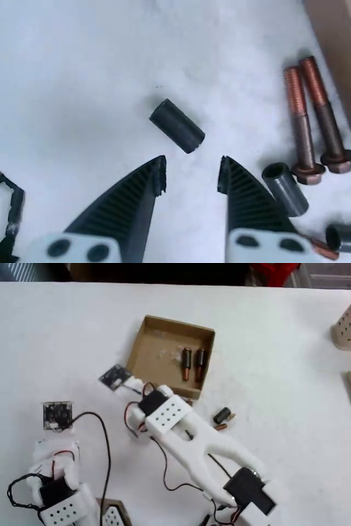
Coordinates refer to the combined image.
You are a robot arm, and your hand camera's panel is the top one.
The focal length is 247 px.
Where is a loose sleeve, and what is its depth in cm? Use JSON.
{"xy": [177, 134], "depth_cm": 15.9}
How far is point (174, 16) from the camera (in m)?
0.146
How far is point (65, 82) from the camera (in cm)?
15.6
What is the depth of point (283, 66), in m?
0.153
